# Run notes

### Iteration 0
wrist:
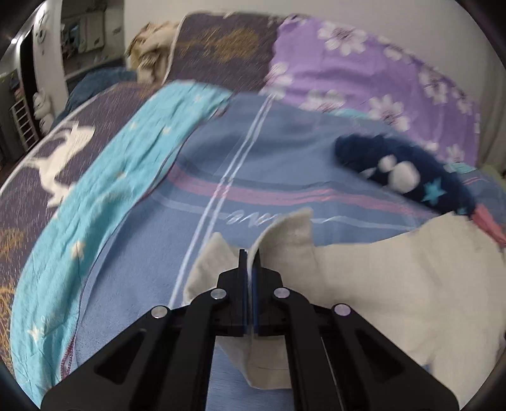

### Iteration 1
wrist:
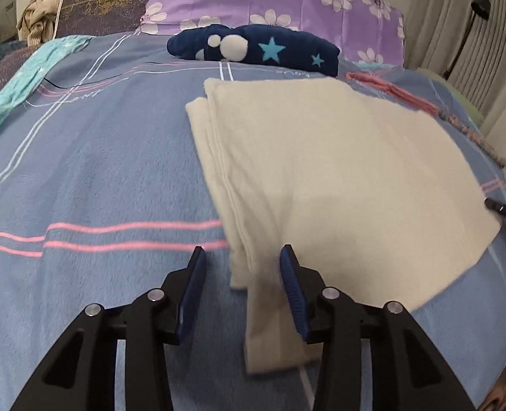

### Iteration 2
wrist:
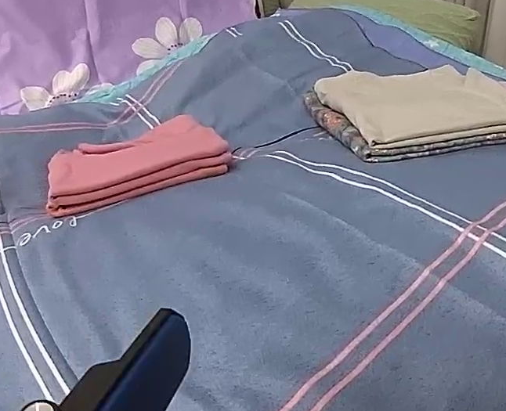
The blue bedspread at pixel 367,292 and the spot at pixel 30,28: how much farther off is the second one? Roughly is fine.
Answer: Around 642 millimetres
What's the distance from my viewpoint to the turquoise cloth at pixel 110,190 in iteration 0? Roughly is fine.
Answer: Around 225 millimetres
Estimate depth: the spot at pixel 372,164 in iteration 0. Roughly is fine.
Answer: Around 322 millimetres
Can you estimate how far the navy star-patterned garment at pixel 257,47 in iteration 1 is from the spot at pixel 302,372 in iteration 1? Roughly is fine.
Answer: Around 483 millimetres
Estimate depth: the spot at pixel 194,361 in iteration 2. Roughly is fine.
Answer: Around 281 millimetres
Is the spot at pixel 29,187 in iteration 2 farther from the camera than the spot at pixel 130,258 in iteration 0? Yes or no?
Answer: Yes
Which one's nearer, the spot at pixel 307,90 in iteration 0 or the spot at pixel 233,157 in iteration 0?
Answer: The spot at pixel 233,157 in iteration 0
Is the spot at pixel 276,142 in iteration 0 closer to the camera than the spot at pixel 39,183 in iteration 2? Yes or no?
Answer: Yes
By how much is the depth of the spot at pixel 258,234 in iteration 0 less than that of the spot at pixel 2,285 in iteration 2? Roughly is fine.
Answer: 105 millimetres
